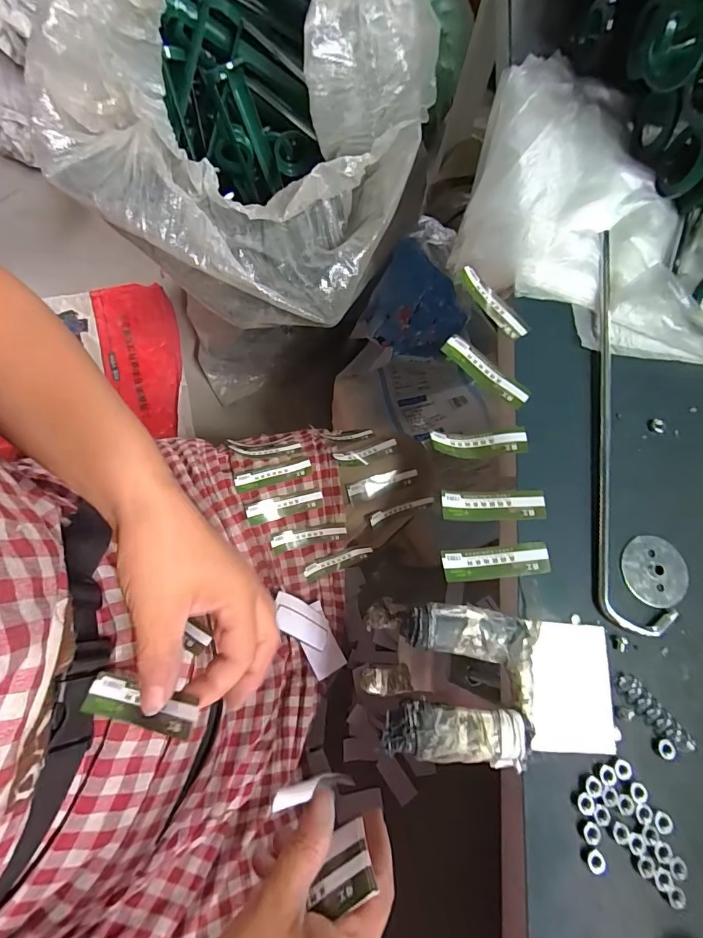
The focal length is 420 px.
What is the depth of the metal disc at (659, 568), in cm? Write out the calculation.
Edges: (654, 536), (655, 609)
Actual size ≈ 5.1 cm
Apparent size = √((655 − 654)² + (609 − 536)²) = 73 px
Depth = focal length × actual size / apparent size = 420 × 5.1 / 73 = 29.3 cm
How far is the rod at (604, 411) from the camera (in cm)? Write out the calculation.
Edges: (601, 235), (670, 626)
Actual size ≈ 30.2 cm
Apparent size = √((670 − 601)² + (626 − 235)²) = 397 px
Depth = focal length × actual size / apparent size = 420 × 30.2 / 397 = 31.9 cm
